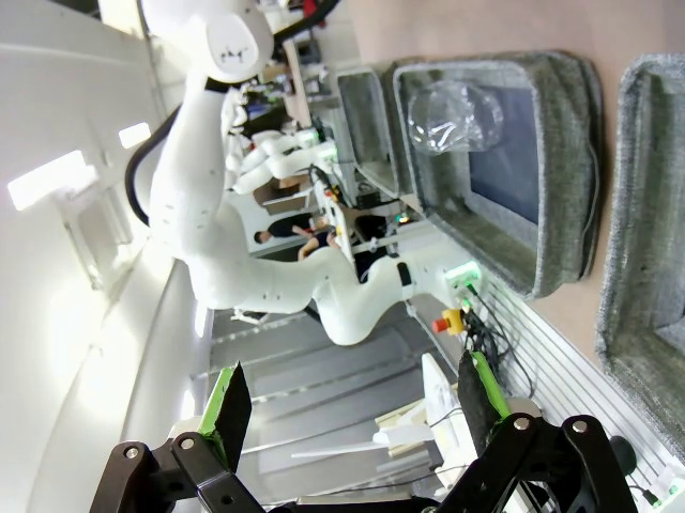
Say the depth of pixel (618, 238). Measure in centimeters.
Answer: 21.3 cm
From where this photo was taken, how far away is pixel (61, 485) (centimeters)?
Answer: 140.1 cm
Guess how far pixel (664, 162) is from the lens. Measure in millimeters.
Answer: 200 mm
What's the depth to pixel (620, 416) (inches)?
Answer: 19.2 in
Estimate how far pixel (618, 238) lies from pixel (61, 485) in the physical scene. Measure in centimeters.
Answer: 230.7 cm
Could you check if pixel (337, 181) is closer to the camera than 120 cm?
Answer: no
